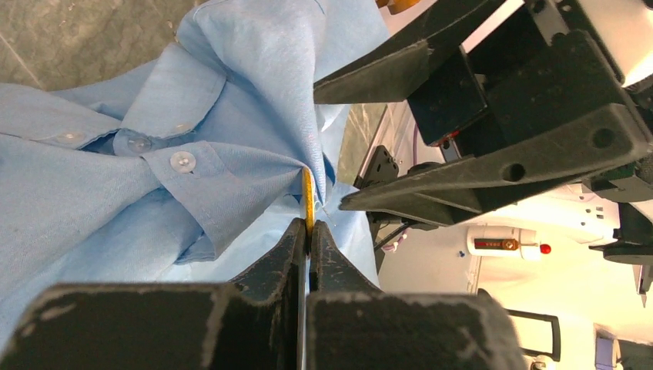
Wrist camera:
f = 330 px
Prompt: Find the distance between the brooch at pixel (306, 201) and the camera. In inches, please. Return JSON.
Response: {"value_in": 5.8}

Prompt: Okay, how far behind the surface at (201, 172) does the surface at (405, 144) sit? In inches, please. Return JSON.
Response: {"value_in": 19.1}

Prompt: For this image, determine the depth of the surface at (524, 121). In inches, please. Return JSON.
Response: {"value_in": 6.2}

